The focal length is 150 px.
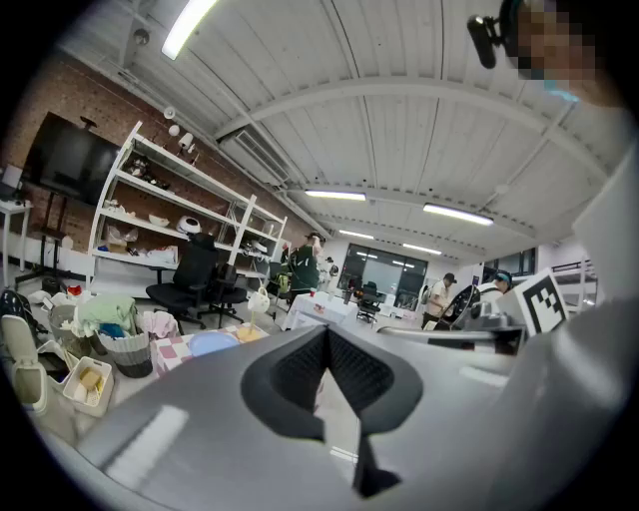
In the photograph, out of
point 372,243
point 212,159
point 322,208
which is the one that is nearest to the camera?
point 212,159

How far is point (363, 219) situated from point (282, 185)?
2.559m

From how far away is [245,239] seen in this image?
2.678 m

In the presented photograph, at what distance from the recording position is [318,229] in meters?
5.555

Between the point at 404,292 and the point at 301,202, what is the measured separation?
5.086 meters

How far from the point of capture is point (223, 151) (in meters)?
1.985

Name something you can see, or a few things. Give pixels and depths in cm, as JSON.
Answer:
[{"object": "blue plate", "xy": [212, 342], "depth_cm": 57.8}]

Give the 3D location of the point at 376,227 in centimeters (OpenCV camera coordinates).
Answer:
(168.1, -79.5, 444.3)

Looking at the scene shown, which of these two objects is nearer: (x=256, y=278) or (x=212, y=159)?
(x=212, y=159)

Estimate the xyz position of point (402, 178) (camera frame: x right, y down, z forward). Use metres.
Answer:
(1.301, -1.211, 2.114)

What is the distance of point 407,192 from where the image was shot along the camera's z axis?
2.397 m

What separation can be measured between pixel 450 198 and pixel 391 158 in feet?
4.300

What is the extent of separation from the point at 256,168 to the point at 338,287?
16.493 feet

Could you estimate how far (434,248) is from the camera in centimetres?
406.4

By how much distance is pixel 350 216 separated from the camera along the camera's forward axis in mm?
4488

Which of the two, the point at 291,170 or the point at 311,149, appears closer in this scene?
the point at 311,149

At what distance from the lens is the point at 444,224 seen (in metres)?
2.946

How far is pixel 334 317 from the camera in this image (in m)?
1.434
